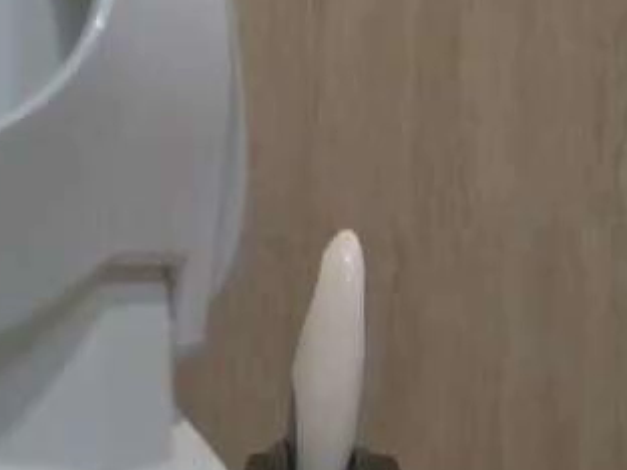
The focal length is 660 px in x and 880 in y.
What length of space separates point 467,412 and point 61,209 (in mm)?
443

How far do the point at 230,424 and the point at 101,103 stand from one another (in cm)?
50.6

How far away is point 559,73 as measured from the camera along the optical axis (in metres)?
0.59

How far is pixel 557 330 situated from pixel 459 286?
0.309 feet

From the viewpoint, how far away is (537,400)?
23.37 inches

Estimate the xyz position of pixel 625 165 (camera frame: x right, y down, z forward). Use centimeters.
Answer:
(26.3, -4.4, 55.8)

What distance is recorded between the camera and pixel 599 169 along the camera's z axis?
56.8 centimetres

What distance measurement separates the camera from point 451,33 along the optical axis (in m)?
0.64

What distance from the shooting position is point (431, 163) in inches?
25.38

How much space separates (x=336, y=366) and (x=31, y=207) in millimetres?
163

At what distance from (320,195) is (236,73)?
332 millimetres

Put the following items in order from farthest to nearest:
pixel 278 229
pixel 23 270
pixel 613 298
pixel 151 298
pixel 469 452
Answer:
pixel 278 229 → pixel 469 452 → pixel 613 298 → pixel 151 298 → pixel 23 270

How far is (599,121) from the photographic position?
0.57 meters

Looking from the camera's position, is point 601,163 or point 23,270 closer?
point 23,270

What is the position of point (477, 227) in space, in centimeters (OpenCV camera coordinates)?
(15.4, -0.5, 62.1)

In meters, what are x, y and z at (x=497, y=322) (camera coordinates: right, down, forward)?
(0.171, 0.061, 0.612)

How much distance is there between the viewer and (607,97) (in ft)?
1.86

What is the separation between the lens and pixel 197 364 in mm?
795

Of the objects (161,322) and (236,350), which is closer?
(161,322)

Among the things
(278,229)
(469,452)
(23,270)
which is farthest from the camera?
(278,229)

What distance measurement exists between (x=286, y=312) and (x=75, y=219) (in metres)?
0.44

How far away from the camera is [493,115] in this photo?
61.5 cm

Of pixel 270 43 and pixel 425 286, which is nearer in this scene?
pixel 425 286
